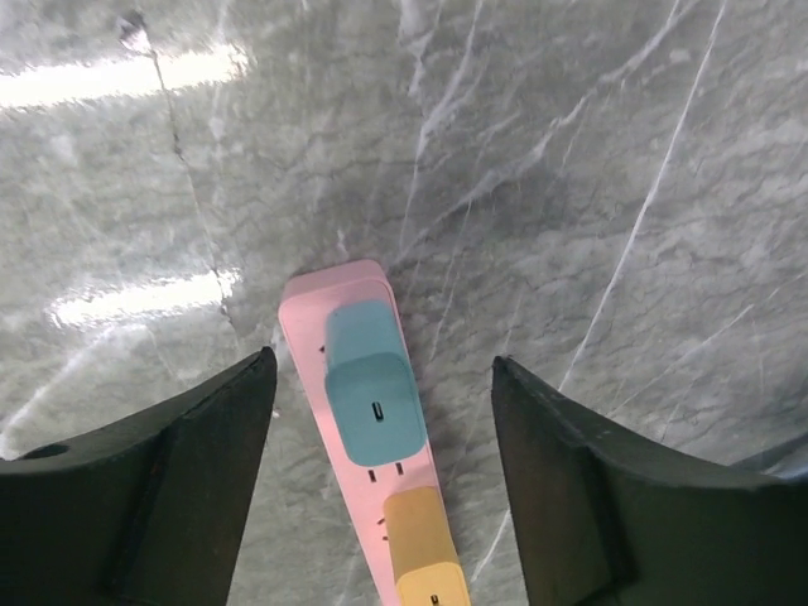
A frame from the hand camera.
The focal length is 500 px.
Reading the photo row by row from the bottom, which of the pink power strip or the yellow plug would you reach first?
the yellow plug

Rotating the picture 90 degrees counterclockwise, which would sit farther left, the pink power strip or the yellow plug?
the pink power strip

